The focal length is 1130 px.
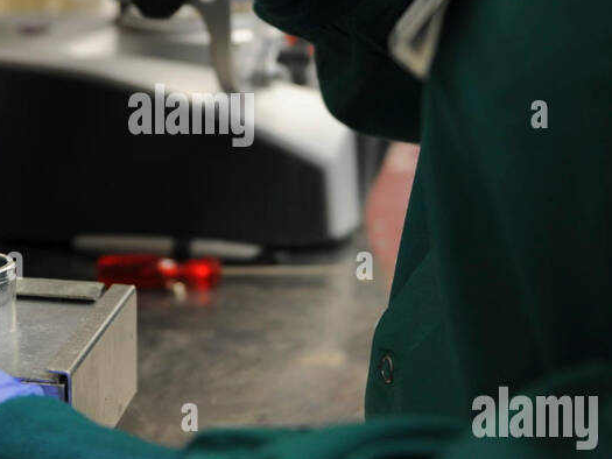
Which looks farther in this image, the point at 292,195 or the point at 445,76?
the point at 292,195

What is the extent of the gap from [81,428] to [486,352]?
191 millimetres

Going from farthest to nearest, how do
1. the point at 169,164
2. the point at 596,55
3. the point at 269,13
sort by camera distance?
the point at 169,164 > the point at 269,13 > the point at 596,55

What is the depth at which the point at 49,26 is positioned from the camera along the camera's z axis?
52.6 inches

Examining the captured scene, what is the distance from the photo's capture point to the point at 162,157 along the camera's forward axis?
117 cm

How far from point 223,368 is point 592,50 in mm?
577

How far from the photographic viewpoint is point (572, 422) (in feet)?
1.41

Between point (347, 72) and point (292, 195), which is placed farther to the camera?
point (292, 195)

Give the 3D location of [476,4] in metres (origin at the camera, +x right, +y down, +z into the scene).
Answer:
(0.07, -0.10, 0.50)

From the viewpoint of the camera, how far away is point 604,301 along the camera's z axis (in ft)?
1.49

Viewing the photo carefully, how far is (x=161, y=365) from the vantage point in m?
0.95

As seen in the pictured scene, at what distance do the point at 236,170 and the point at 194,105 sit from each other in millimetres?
84

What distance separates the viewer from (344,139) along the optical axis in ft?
4.10

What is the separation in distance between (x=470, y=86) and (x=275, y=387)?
496 mm

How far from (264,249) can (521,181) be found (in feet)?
2.57

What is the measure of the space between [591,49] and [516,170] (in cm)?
6

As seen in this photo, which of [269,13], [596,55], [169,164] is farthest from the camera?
[169,164]

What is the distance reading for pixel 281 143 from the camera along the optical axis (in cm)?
119

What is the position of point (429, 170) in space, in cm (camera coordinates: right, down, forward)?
(6, -3, 52)

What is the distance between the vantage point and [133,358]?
2.55ft

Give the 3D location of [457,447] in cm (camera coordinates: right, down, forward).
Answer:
(6, 9, 46)

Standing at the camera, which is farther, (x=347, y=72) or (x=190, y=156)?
(x=190, y=156)

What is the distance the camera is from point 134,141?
1.16 metres
